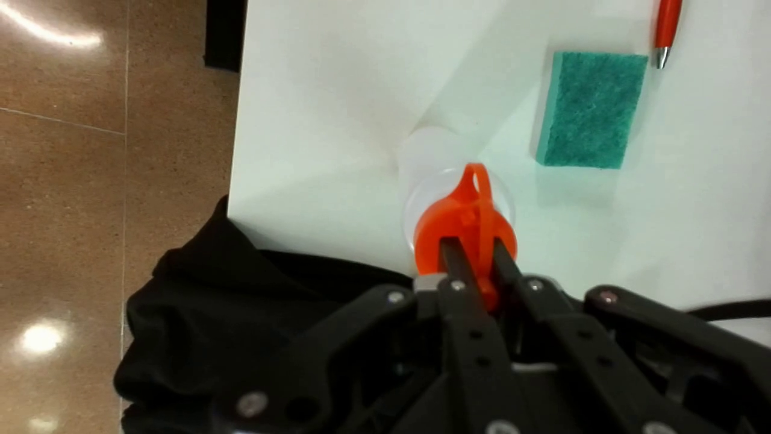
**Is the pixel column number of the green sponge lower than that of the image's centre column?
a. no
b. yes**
a. no

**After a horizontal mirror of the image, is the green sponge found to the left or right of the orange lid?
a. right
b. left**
b. left

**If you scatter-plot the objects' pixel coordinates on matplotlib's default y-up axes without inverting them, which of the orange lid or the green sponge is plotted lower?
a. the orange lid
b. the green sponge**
b. the green sponge

